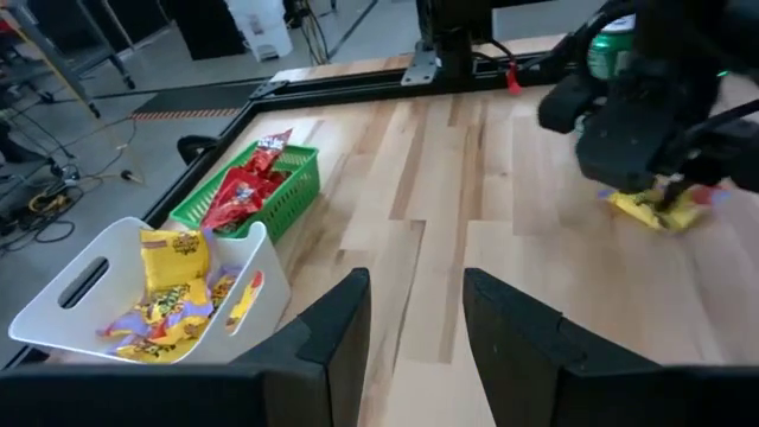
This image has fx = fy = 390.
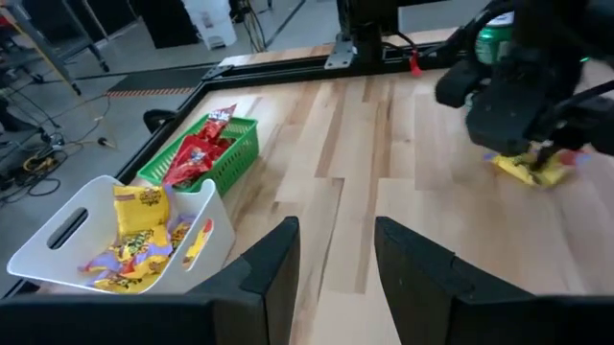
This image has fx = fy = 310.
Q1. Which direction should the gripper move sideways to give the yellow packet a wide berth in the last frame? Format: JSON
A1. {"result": "right"}

